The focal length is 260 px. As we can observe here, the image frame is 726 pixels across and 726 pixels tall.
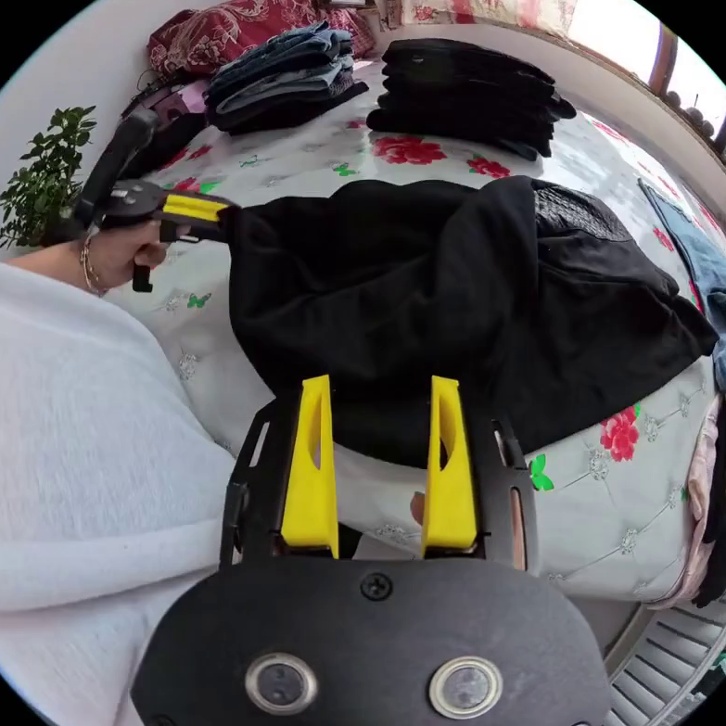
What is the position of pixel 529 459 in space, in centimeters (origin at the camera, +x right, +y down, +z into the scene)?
(19.5, 10.9, 25.1)

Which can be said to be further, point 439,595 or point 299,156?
point 299,156

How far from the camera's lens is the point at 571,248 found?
0.280 metres

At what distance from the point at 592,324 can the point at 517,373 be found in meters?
0.152

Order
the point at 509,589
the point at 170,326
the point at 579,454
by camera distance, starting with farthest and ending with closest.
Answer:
the point at 170,326, the point at 579,454, the point at 509,589

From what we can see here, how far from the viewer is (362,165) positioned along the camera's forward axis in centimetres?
47.8

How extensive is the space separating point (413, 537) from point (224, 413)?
265 millimetres

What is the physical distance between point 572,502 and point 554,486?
39mm

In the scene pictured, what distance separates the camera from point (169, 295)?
0.395 meters

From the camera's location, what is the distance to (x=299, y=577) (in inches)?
1.66

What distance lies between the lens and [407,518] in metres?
0.234

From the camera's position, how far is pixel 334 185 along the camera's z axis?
0.456 metres

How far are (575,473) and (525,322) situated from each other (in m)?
0.204

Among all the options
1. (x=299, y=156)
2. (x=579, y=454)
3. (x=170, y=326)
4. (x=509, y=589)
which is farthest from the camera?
(x=299, y=156)

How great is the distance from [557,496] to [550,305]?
0.242 m

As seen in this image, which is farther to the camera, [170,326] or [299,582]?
[170,326]

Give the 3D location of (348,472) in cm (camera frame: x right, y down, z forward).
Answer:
(-1.6, 11.4, 25.5)

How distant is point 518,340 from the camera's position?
0.951 ft

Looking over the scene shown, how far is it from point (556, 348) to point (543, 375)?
0.152ft

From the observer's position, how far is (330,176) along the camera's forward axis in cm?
47.0

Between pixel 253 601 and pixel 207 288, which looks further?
pixel 207 288

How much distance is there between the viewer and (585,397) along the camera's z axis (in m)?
0.264

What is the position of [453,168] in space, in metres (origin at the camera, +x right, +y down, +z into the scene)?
(0.193, -0.426, 0.456)
